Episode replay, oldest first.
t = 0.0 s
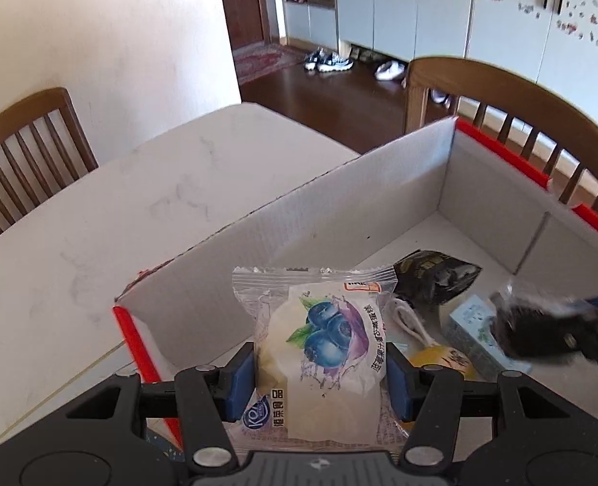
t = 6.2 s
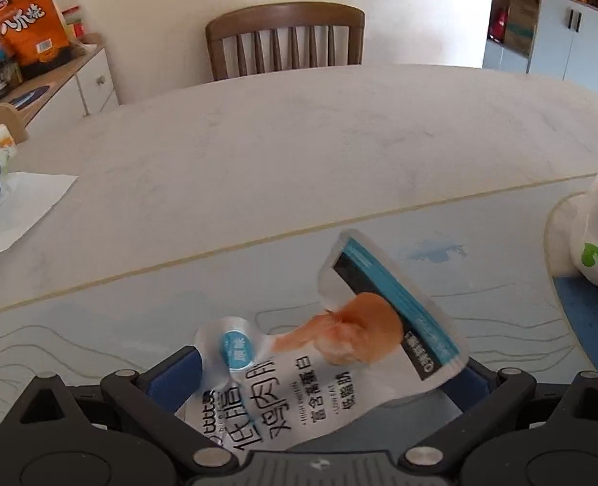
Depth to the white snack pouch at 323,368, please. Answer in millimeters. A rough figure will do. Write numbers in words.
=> one hundred nineteen millimetres
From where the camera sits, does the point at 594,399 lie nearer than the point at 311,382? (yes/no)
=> yes
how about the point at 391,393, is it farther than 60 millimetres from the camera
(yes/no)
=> yes
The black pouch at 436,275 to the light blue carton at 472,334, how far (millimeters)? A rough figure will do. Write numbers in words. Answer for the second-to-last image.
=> forty-eight millimetres
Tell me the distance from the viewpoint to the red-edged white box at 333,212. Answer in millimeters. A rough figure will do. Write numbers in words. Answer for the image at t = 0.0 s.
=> two hundred forty-two millimetres
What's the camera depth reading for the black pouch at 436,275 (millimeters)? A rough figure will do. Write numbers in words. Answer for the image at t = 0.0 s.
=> two hundred thirty-eight millimetres
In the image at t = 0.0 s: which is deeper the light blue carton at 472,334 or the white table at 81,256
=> the white table
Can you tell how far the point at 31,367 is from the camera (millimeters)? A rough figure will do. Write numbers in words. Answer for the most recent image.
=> one hundred forty-nine millimetres
